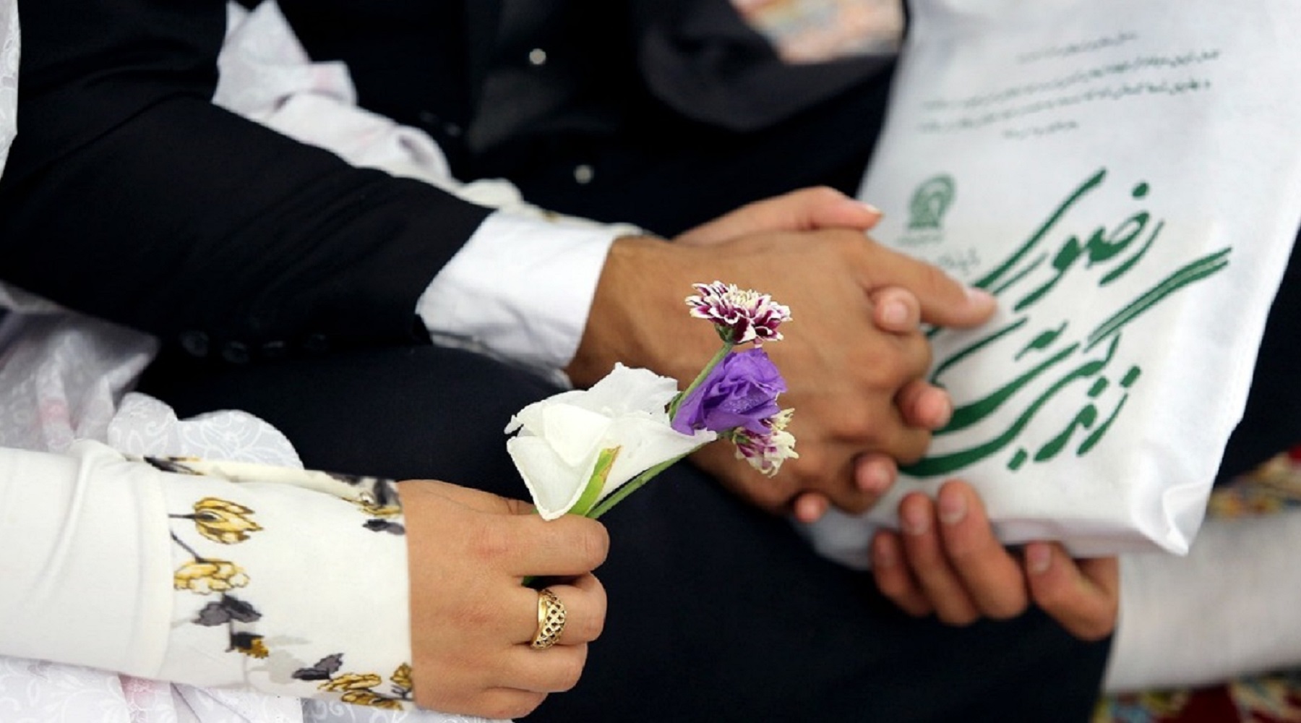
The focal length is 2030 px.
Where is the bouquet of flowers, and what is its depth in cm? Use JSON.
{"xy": [657, 413], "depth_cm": 56.5}
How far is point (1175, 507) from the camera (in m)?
0.690
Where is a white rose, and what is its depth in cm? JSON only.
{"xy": [592, 432], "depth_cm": 55.7}
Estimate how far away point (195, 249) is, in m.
0.726
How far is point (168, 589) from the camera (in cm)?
57.8
